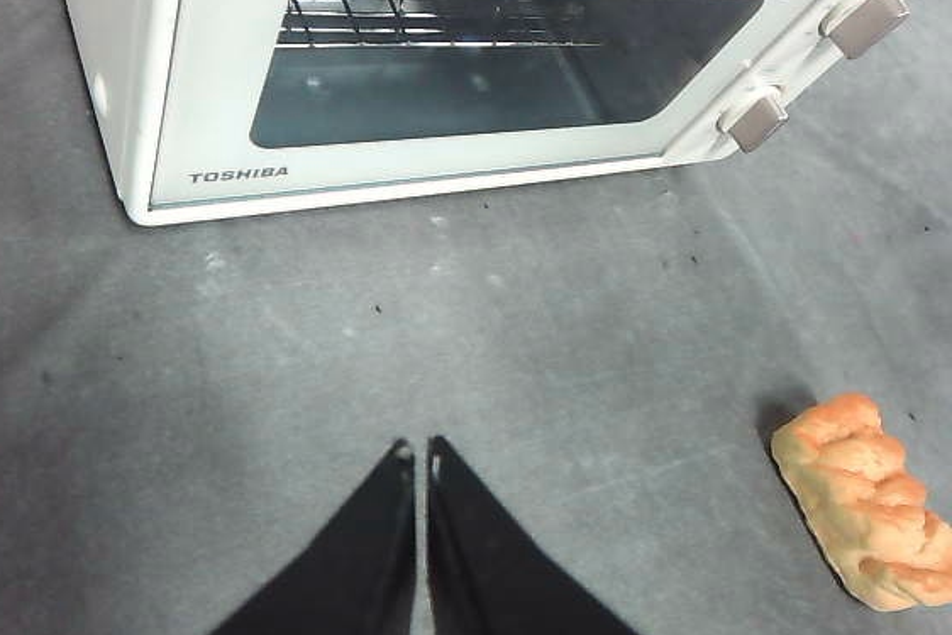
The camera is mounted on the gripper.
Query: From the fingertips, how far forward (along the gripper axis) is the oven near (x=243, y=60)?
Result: 147 mm.
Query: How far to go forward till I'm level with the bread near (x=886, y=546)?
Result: 175 mm.
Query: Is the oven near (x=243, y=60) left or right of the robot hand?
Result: Left.
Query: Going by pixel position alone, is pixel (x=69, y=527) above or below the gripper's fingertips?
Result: Below.
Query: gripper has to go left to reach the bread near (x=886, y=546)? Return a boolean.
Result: False
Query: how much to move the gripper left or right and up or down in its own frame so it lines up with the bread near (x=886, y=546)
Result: 214 mm right and 169 mm down.
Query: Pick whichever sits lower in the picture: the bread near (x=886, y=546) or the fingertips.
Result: The bread near (x=886, y=546).
